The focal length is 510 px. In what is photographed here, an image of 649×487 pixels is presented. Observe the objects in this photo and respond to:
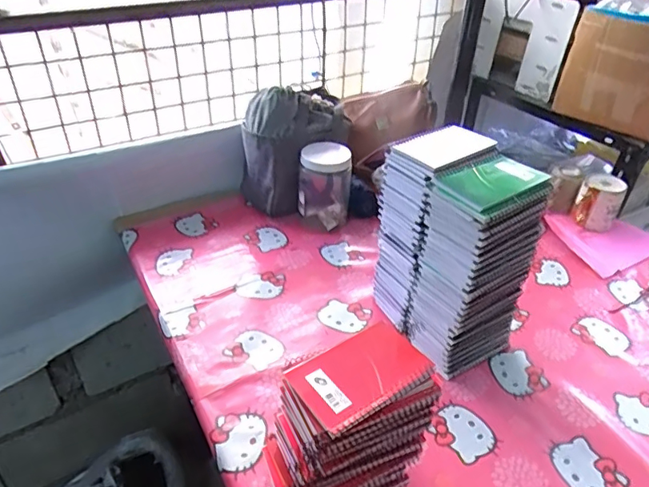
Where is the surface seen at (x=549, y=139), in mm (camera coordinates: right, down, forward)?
(710, -327, 1596)

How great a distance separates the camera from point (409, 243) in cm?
71.2

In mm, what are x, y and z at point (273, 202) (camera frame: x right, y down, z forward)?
(-103, -83, 1020)

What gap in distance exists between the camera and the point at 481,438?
645 millimetres

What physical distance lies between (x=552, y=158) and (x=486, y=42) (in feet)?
1.33

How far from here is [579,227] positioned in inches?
40.46

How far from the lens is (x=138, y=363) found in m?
1.17

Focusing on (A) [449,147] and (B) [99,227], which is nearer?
(A) [449,147]

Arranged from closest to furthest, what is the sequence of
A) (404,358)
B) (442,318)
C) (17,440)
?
(404,358)
(442,318)
(17,440)

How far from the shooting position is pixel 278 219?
1042 mm

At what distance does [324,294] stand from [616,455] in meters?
0.47

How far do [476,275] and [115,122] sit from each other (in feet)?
2.32

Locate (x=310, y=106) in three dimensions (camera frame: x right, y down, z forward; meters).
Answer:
(-0.028, -0.266, 0.979)

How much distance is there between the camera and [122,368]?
3.773 feet

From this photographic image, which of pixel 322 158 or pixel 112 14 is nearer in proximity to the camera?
pixel 112 14

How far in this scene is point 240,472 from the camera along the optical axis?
597mm

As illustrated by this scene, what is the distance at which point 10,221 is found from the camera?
2.969 ft

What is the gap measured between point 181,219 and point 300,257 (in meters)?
0.27

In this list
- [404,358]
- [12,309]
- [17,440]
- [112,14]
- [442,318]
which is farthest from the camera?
[17,440]

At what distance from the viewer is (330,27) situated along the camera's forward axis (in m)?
1.09

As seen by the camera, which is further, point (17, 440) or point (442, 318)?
point (17, 440)

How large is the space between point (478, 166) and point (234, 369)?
0.43 m

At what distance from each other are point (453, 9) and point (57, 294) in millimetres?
1106
